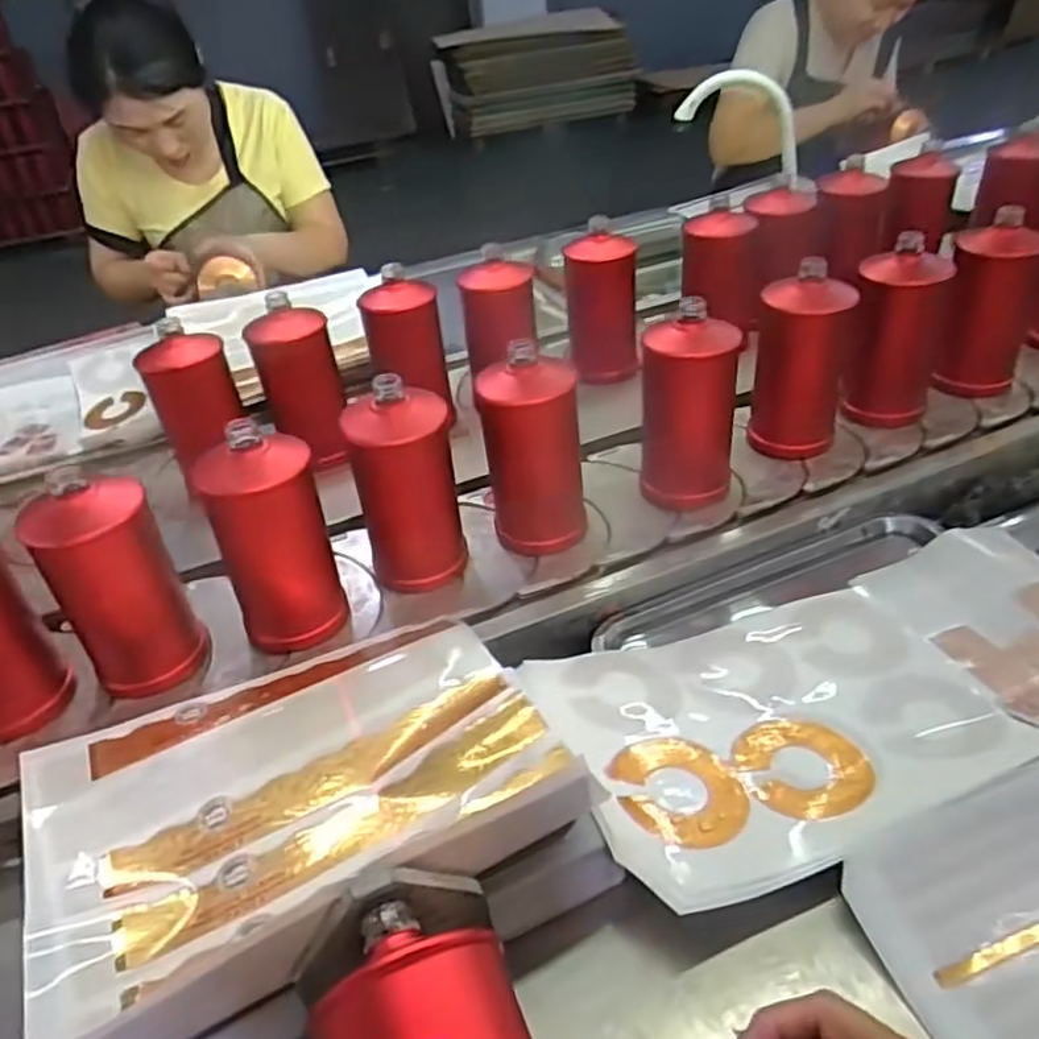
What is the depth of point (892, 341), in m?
0.790
